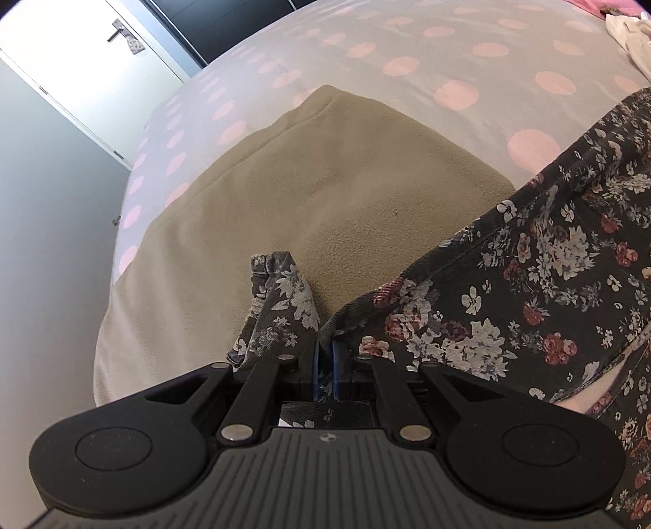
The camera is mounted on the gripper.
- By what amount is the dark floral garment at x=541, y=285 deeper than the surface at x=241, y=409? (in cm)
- Roughly 9.7 cm.
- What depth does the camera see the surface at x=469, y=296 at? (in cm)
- Roughly 17.4 cm.
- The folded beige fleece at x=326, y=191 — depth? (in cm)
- Roughly 24.5 cm.
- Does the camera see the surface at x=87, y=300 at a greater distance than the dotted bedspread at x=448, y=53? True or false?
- True.
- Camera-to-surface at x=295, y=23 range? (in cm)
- Roughly 77.6 cm.
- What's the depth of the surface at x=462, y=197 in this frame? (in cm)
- Roughly 21.4 cm.
